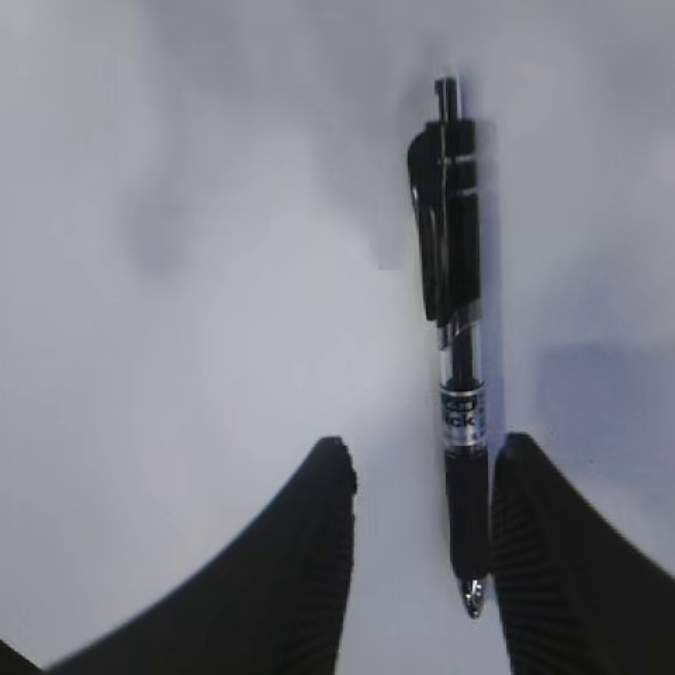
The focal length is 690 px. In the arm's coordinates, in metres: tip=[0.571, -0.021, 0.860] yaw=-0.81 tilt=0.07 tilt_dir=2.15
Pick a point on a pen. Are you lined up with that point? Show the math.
Pen: at (454, 324)
Where the gripper would land: (430, 327)
Gap right in the image: about 0.006 m
Gap up in the image: about 0.002 m
Image right, in the arm's axes = (cos(yaw), sin(yaw)) = (cos(-0.81), sin(-0.81)) = (0.689, -0.724)
Image up, in the arm's axes = (-sin(yaw), cos(yaw)) = (0.724, 0.689)
Move = gap right * image right + gap up * image up = 0.006 * (0.689, -0.724) + 0.002 * (0.724, 0.689) = (0.006, -0.003) m
Goal = tip + move = (0.571, -0.021) + (0.006, -0.003) = (0.577, -0.024) m
Distance to move = sqrt(0.006^2 + (-0.003)^2) = 0.007 m
Lined up (within 0.02 m)? 0.007 < 0.02, so yes
